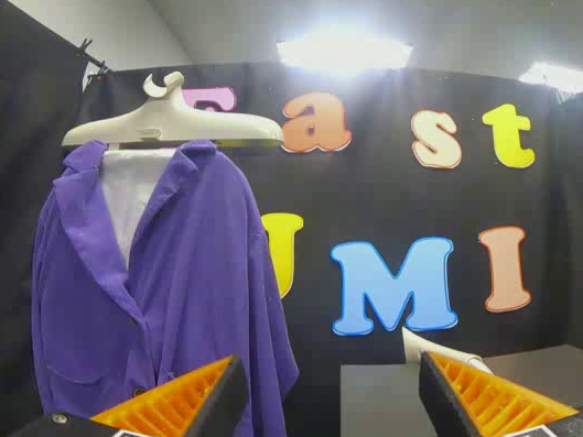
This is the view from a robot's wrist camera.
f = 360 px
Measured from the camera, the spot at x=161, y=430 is 8.6 cm away.
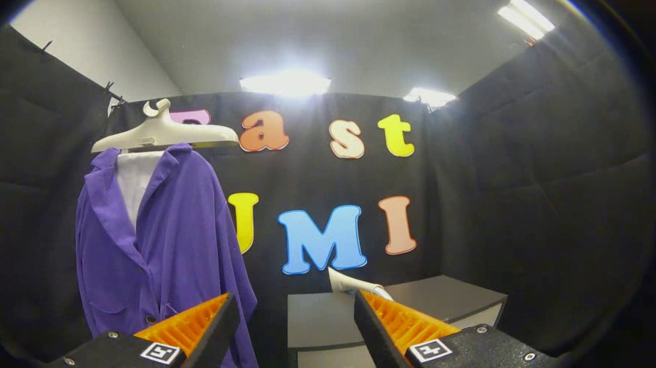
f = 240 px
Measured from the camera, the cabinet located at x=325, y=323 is 42.1 cm away.
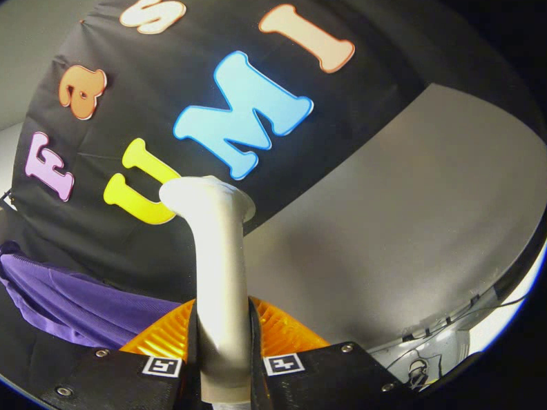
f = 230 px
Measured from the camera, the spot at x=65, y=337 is 22.6 cm away.
